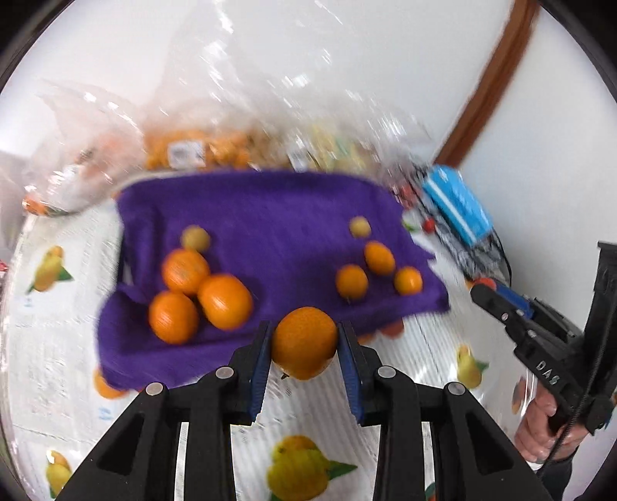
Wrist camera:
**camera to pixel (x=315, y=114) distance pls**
25.8 cm

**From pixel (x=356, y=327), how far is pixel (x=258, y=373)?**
14.1 cm

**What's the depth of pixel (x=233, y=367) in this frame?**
8.1 cm

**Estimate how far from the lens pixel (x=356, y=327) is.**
20.6 cm

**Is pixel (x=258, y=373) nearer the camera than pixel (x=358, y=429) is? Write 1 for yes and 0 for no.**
1

